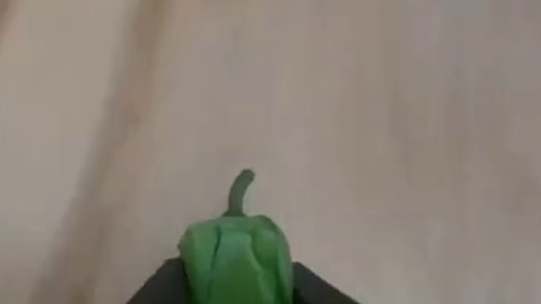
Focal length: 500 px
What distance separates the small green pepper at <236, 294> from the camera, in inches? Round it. Approximately 3 inches.
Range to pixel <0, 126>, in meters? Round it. Approximately 0.13 meters.
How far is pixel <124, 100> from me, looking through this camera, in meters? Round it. Approximately 0.13 meters.
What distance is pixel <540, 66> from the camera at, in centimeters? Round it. Approximately 15 centimeters.
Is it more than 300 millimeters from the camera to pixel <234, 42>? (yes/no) No.
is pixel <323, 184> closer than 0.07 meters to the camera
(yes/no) No.
